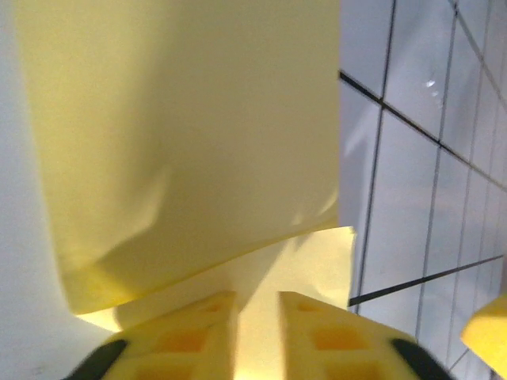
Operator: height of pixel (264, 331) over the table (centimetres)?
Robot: 0.0 centimeters
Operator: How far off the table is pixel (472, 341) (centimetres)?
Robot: 4.3 centimeters
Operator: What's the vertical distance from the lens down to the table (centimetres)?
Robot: 7.2 centimeters
